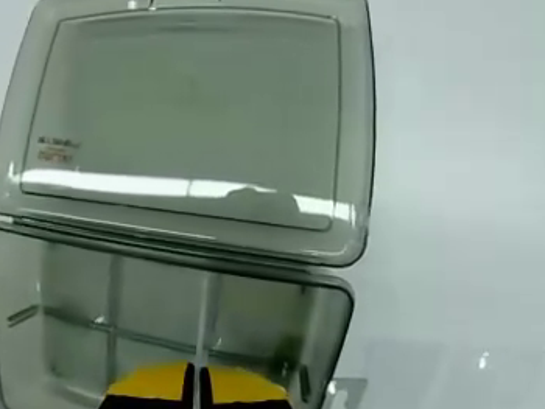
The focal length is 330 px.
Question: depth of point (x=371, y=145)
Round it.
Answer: Around 0.12 m

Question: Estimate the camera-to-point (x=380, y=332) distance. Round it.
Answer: Around 0.16 m

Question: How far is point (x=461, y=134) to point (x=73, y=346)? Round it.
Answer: Around 0.25 m

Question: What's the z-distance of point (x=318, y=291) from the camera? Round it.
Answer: Around 0.15 m

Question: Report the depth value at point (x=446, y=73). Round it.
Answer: Around 0.15 m

